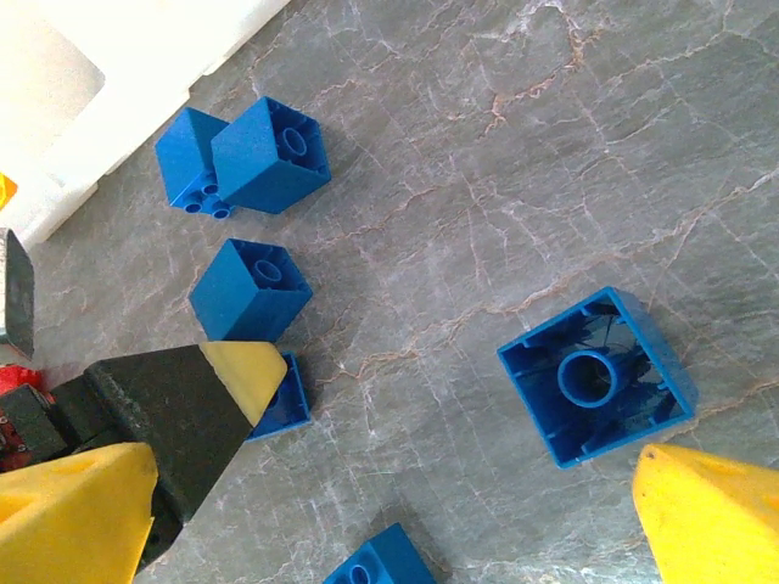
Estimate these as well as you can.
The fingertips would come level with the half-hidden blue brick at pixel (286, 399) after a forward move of 3.9 in.
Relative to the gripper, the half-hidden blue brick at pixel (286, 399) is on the left.
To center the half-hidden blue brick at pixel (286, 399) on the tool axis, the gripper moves 1.9 in to the left and 2.5 in down.
